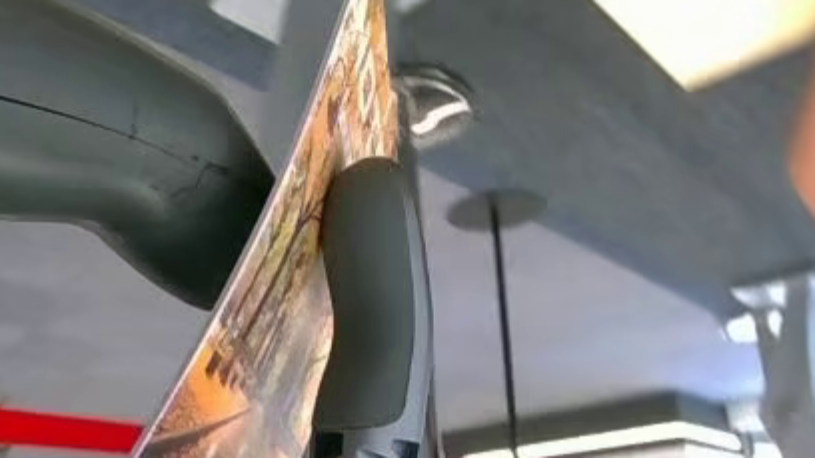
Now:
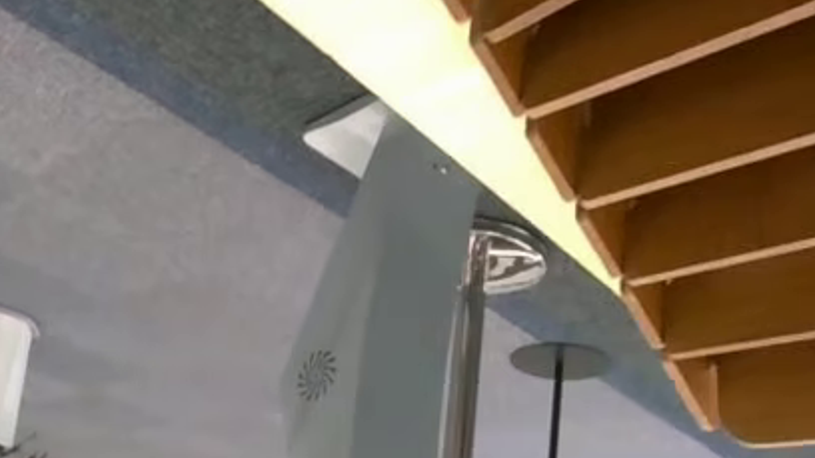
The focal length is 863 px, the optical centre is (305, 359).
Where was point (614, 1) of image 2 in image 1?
out of view
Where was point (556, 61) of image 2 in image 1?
out of view
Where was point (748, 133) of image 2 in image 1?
out of view
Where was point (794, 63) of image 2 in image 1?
out of view
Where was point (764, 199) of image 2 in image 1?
out of view
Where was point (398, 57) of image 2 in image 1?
out of view
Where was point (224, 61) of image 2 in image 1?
out of view
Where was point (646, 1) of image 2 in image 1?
out of view
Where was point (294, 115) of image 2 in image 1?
out of view
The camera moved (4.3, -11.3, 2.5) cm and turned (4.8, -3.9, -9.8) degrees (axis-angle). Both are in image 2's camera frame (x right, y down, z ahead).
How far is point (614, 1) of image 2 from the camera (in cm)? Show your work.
In image 1: out of view, so can't triangulate
Estimated depth: about 18.6 cm
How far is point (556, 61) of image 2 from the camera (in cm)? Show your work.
In image 1: out of view, so can't triangulate
Estimated depth: about 19.1 cm
